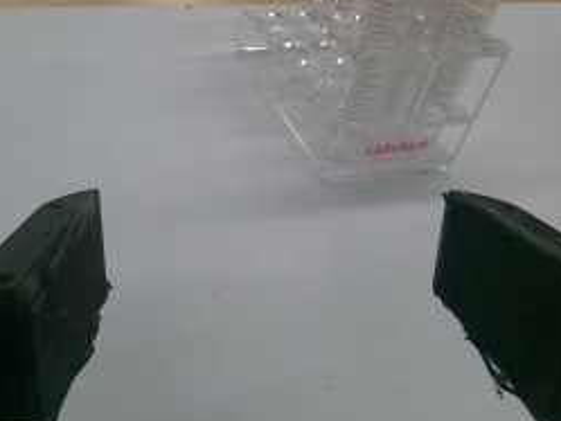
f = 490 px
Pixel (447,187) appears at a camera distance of 27 cm.
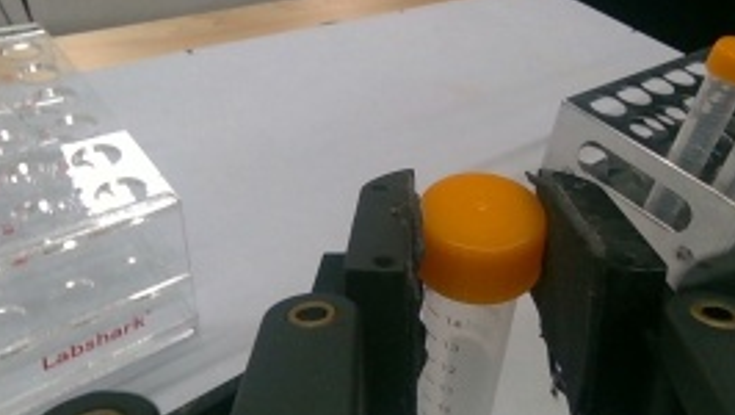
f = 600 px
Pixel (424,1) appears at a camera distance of 62 cm.
